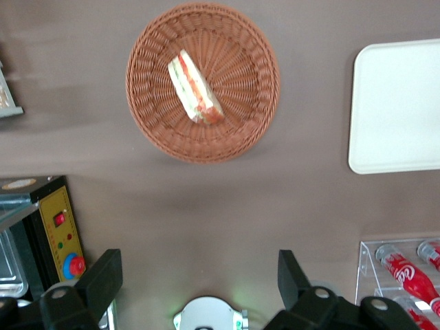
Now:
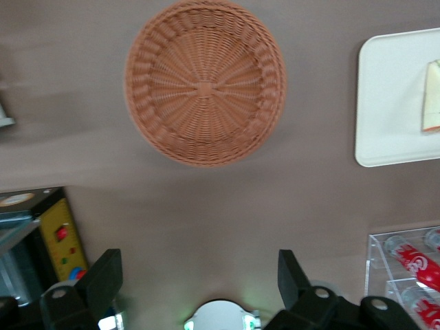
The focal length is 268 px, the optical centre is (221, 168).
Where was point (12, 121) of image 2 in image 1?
[21, 110]
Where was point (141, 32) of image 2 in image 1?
[144, 32]
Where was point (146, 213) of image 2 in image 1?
[142, 206]
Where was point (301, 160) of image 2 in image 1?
[294, 163]
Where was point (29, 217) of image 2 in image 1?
[30, 200]
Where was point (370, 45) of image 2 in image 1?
[366, 53]
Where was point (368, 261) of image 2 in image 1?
[358, 268]
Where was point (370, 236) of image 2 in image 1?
[362, 244]
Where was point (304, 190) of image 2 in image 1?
[297, 192]
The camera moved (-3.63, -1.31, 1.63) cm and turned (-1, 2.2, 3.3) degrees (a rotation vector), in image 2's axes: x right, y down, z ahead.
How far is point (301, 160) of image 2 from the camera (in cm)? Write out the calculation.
In image 1: (294, 163)
Lens distortion: small
With the camera's turn undone = (294, 163) rotated by (1, -2.2, -3.3) degrees = (283, 155)
Parallax in x = 283 − 301 = -18 px
Pixels from centre = 283 − 221 = 62 px
Depth = (focal length × move right − pixels from centre × move ahead) / parallax = (268 × (-3.63) − 62 × 1.63) / (-18) = (-972.84 − 101.06) / (-18) = -1073.9 / (-18) = 59.7 cm
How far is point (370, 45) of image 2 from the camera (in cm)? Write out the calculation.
In image 1: (366, 53)
Lens distortion: small
With the camera's turn undone = (366, 53) rotated by (1, -2.2, -3.3) degrees = (347, 42)
Parallax in x = 347 − 370 = -23 px
Pixels from centre = 347 − 221 = 126 px
Depth = (focal length × move right − pixels from centre × move ahead) / parallax = (268 × (-3.63) − 126 × 1.63) / (-23) = (-972.84 − 205.38) / (-23) = -1178.22 / (-23) = 51.2 cm
